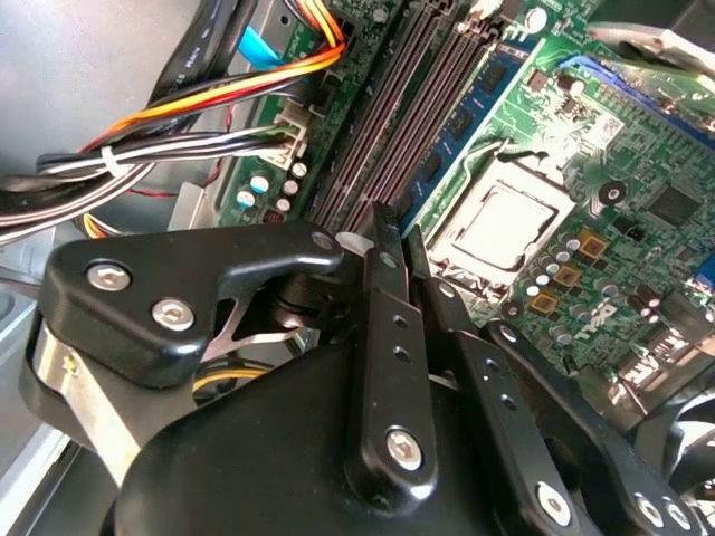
Q: In terms of distance from the camera, by what margin does pixel (104, 27) exceed pixel (401, 36) in mm? A rough figure will do. Tell me briefly.
A: Around 31 millimetres, I think.
Q: What distance is pixel (126, 202) from the camera at in mm? A rough figure will do. Tell me briefly.
A: Maybe 214 millimetres.
Q: Find the depth of pixel (642, 361). Report lengths in mm. A rough figure will do. Tell me briefly.
A: Close to 247 millimetres.
Q: Okay, pixel (239, 22) versus pixel (345, 501): which one's closer to the camera? Tell me briefly.
A: pixel (345, 501)
